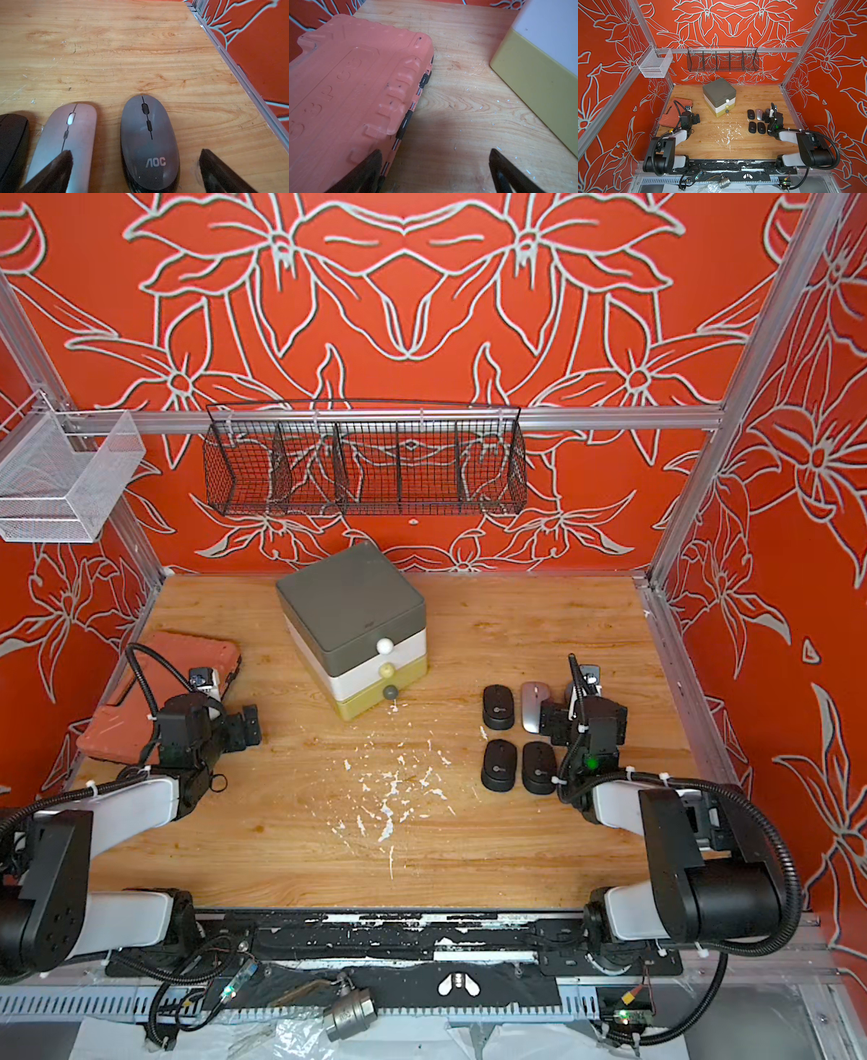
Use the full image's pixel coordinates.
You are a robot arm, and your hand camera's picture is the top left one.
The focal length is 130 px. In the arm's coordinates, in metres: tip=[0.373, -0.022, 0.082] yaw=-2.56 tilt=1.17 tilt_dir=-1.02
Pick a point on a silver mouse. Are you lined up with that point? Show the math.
Silver mouse: pixel (70, 129)
Where the gripper would land if it went straight down: (134, 169)
Offset right in the image ≈ -0.069 m
Offset up in the image ≈ 0.033 m
Image right, in the arm's axes = (cos(yaw), sin(yaw)) = (cos(-2.56), sin(-2.56)) = (-0.836, -0.549)
Image up, in the arm's axes = (-sin(yaw), cos(yaw)) = (0.549, -0.836)
Move = offset right · image right + offset up · image up = -0.069 · (-0.836, -0.549) + 0.033 · (0.549, -0.836) = (0.076, 0.010) m
New position = tip + move = (0.373, -0.022) + (0.076, 0.010) = (0.449, -0.012) m
Distance to move = √(0.076² + 0.010²) = 0.077 m
Lined up (within 0.02 m)? 0.077 ≥ 0.02, so no
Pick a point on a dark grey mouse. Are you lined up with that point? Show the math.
Dark grey mouse: pixel (149, 142)
Where the gripper would land if it went straight down: (134, 169)
Offset right in the image ≈ 0.016 m
Offset up in the image ≈ 0.022 m
Image right, in the arm's axes = (cos(yaw), sin(yaw)) = (cos(-2.56), sin(-2.56)) = (-0.836, -0.549)
Image up, in the arm's axes = (-sin(yaw), cos(yaw)) = (0.549, -0.836)
Move = offset right · image right + offset up · image up = 0.016 · (-0.836, -0.549) + 0.022 · (0.549, -0.836) = (-0.001, -0.027) m
New position = tip + move = (0.373, -0.022) + (-0.001, -0.027) = (0.372, -0.049) m
Distance to move = √((-0.001)² + (-0.027)²) = 0.027 m
Lined up (within 0.02 m)? 0.027 ≥ 0.02, so no
